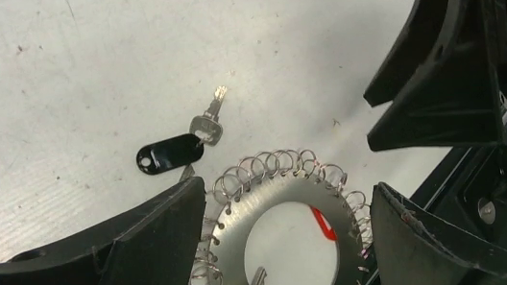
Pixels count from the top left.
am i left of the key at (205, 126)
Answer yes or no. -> No.
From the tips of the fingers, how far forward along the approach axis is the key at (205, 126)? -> Along the gripper's pointing direction, the key at (205, 126) lies ahead of the fingertips by 11.2 centimetres.
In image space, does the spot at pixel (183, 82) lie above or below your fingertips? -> In the picture, the spot at pixel (183, 82) is above the fingertips.
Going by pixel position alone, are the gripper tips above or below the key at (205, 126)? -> The gripper tips appear below the key at (205, 126) in the photo.
